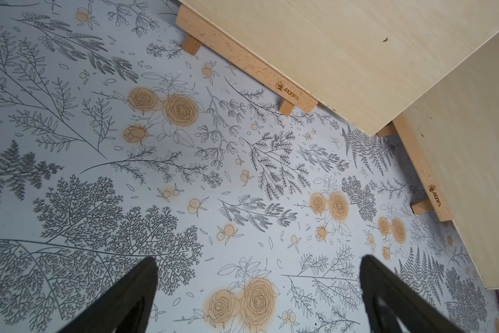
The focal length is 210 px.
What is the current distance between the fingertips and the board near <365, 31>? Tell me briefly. Something like 0.252 meters.
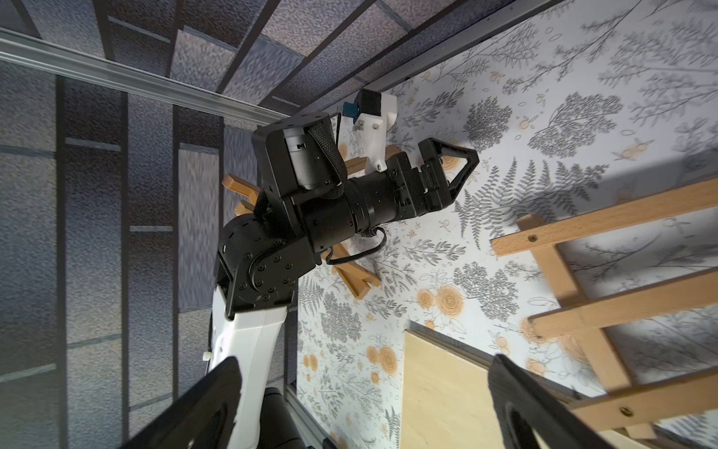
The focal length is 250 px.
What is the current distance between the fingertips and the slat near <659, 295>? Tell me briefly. Something like 0.250 meters.
